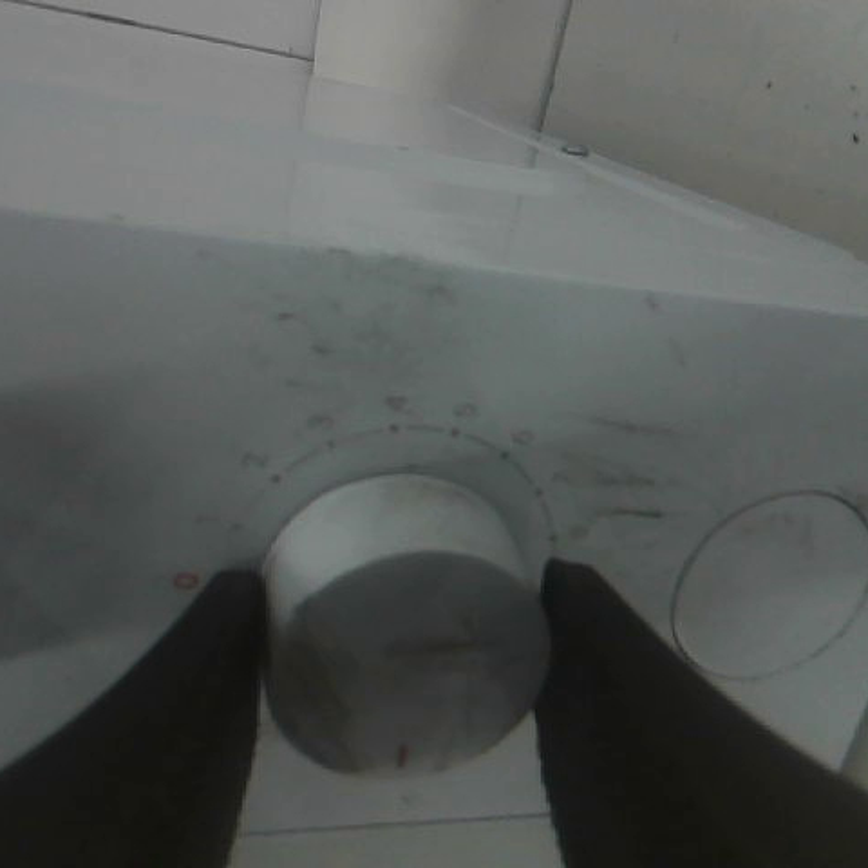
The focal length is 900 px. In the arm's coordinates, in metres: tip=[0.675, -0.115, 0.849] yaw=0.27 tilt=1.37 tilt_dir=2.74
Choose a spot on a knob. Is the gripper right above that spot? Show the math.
Knob: pixel (405, 633)
Going straight down, the gripper lands at: (395, 633)
Offset right in the image: about 0.010 m
Offset up in the image: about -0.001 m
Image right, in the arm's axes = (cos(yaw), sin(yaw)) = (cos(0.27), sin(0.27)) = (0.964, 0.267)
Image up, in the arm's axes = (-sin(yaw), cos(yaw)) = (-0.267, 0.964)
Move = offset right * image right + offset up * image up = 0.010 * (0.964, 0.267) + (-0.001) * (-0.267, 0.964) = (0.010, 0.002) m
New position = tip + move = (0.675, -0.115) + (0.010, 0.002) = (0.685, -0.113) m
Length of the move = sqrt(0.010^2 + 0.002^2) = 0.010 m
Lined up (within 0.02 m)? 0.010 < 0.02, so yes
